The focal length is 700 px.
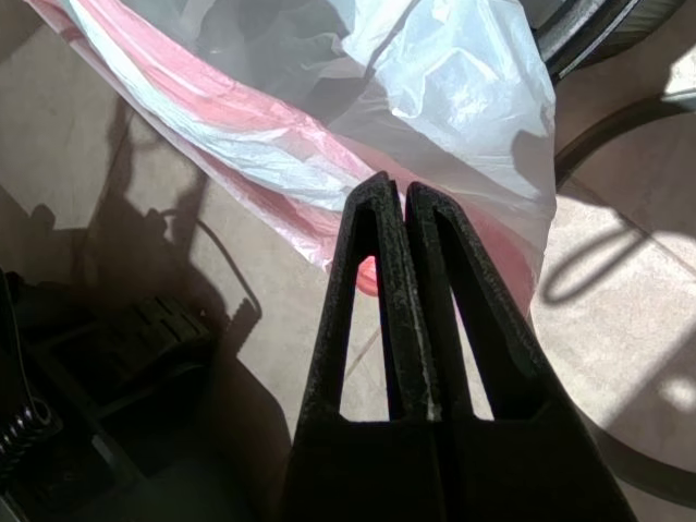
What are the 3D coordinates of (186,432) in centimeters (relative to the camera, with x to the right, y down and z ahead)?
(-13.6, 14.4, 60.2)

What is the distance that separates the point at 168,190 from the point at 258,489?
27.1cm

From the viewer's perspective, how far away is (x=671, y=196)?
16.11 inches

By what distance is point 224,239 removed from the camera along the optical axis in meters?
0.577

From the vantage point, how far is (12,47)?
0.667 metres

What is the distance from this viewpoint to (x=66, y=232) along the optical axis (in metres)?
0.677

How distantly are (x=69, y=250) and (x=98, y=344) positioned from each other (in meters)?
0.169

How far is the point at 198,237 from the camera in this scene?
592 mm

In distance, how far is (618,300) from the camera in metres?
0.437

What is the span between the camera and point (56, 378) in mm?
504

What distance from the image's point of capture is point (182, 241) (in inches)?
23.71

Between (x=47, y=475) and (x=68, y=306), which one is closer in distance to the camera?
(x=47, y=475)

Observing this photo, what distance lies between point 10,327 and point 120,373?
0.364 feet

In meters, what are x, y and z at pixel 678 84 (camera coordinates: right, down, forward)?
(0.189, -0.101, 0.397)

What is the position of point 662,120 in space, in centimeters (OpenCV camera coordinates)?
(18.3, -8.2, 40.4)

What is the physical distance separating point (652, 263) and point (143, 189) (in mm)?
415

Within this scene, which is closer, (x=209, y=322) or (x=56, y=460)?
(x=56, y=460)

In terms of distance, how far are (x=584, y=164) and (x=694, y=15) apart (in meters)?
0.102

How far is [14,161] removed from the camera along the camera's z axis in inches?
27.52

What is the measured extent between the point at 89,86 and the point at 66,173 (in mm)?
89
